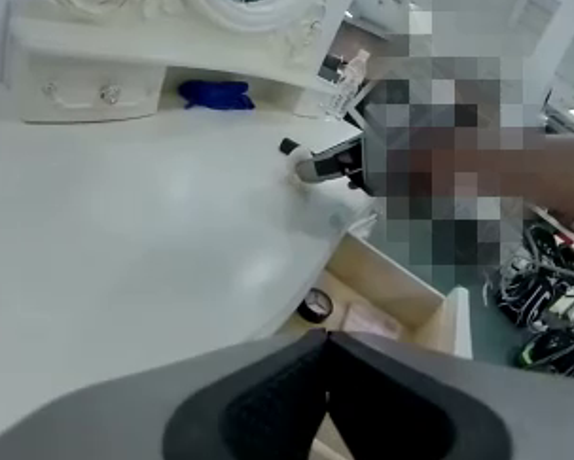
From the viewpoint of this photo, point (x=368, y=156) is 27 centimeters away.
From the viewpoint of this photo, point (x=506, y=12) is 221 centimeters away.
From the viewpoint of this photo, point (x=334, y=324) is 40 centimeters away.
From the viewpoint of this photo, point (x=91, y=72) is 25 centimeters away.
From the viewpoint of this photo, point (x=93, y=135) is 28 centimeters away.
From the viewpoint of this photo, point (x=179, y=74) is 46 centimeters away.
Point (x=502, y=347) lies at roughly 151 centimeters from the camera.
